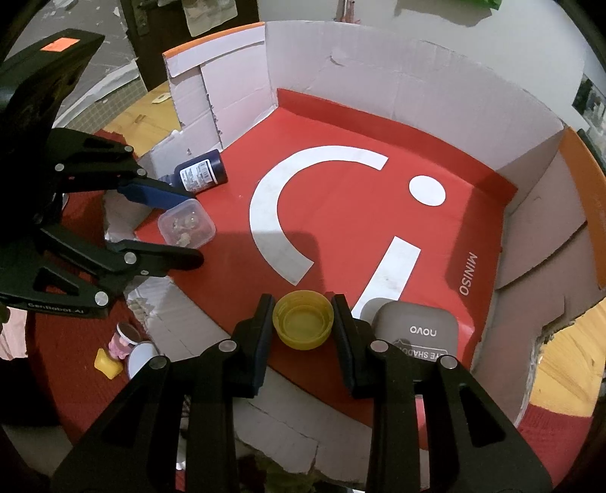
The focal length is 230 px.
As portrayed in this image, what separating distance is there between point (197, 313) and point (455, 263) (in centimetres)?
16.5

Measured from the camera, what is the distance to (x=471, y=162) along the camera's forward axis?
0.487ft

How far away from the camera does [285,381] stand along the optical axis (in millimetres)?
101

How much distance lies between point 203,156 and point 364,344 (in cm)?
16.3

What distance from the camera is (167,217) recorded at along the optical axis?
0.140m

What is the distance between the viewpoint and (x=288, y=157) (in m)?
0.191

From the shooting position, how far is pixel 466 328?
0.109m

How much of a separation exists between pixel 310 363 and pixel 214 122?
205 mm

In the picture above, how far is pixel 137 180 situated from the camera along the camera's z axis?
4.80 inches

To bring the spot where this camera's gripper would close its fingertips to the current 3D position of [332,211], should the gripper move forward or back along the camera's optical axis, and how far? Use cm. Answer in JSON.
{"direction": "forward", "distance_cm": 3.1}

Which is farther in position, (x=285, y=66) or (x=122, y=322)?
(x=285, y=66)

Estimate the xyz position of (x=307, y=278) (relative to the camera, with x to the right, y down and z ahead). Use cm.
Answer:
(0.4, 2.1, 13.5)

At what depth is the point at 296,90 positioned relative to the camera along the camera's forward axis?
20.2cm

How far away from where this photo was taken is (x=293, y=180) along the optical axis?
0.177m

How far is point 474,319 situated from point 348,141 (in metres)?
0.177

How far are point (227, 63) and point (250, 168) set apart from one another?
0.332 ft

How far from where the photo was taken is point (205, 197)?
6.84 inches

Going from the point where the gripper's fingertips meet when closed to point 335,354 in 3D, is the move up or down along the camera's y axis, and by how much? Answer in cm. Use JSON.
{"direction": "down", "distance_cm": 2.2}

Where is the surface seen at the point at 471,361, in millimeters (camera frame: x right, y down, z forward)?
(102, 72, 98)

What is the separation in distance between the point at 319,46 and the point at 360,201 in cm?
14.5

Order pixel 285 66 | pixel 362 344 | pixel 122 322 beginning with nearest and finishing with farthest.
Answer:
pixel 362 344, pixel 122 322, pixel 285 66

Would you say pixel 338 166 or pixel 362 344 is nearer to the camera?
pixel 362 344

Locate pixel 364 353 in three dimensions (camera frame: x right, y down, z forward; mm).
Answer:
(23, 40, 75)

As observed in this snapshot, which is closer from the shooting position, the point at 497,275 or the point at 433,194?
the point at 497,275

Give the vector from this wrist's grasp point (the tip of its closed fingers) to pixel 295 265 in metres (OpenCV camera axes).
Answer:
(-0.004, -0.022, 0.011)

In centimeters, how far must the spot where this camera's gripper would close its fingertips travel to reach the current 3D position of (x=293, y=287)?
1.2

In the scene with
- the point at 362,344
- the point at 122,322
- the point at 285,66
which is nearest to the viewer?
the point at 362,344
